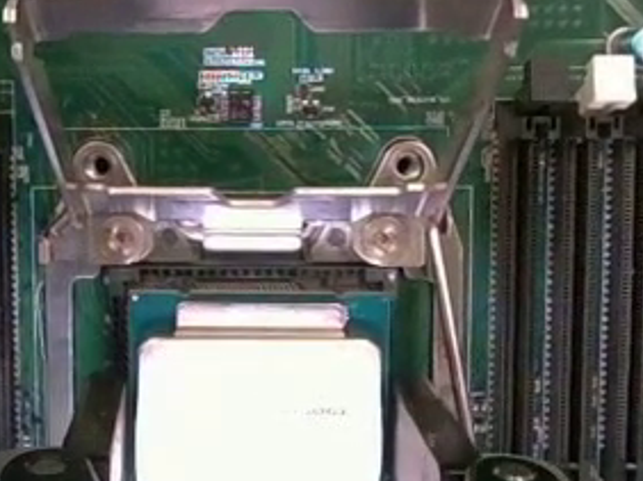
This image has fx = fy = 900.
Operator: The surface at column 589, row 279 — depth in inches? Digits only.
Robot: 6.7
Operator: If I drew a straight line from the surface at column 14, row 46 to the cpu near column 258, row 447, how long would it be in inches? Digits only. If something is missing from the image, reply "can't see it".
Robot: 3.3
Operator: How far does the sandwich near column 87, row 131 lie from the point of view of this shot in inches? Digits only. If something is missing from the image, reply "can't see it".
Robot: can't see it
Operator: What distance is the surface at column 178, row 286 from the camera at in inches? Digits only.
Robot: 6.3
